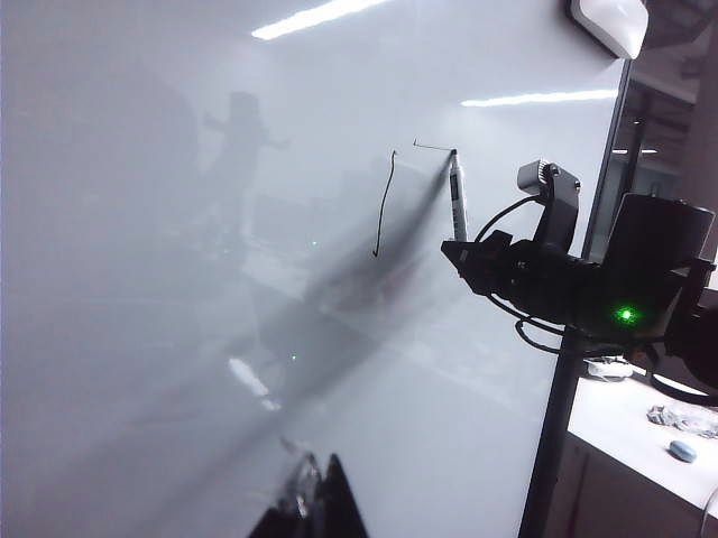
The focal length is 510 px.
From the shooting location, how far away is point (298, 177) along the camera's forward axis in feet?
1.375

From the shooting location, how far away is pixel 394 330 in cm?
52.4

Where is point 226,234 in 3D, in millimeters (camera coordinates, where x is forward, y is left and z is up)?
(396, 111, 28)

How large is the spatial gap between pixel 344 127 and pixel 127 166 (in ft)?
0.575

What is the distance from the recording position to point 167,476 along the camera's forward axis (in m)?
0.426

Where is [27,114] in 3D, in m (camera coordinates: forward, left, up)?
(0.303, 0.202, 0.092)

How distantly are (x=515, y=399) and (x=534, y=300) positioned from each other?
0.974ft

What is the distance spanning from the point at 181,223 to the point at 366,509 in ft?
1.253

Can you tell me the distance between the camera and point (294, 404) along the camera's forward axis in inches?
18.79

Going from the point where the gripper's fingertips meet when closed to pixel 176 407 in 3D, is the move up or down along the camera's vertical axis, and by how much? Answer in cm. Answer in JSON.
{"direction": "down", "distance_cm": 7.4}

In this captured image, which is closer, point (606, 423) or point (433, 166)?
point (433, 166)

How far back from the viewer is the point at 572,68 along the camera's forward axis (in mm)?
606

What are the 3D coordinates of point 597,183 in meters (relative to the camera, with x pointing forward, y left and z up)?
(0.675, -0.302, 0.115)

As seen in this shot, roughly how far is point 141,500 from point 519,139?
0.514 metres

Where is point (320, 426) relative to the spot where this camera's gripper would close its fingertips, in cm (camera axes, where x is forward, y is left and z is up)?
(40.5, 3.8, -11.6)

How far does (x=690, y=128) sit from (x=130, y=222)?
93.63 inches

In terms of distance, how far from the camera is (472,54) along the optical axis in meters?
0.500

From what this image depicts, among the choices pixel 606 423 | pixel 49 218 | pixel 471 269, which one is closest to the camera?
pixel 49 218

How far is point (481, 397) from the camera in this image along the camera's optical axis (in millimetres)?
629

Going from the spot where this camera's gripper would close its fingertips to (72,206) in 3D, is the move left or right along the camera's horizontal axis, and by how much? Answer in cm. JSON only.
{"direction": "left", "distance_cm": 18.3}

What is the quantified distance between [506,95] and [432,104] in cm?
10.8

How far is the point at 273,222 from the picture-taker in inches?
16.43

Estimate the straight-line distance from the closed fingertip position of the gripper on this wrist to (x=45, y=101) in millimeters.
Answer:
312

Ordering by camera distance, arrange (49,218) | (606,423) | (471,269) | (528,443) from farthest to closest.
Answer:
(606,423)
(528,443)
(471,269)
(49,218)

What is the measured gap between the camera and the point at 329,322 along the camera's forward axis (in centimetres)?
47.5

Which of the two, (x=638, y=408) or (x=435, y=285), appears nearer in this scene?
(x=435, y=285)

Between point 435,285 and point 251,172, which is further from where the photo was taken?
point 435,285
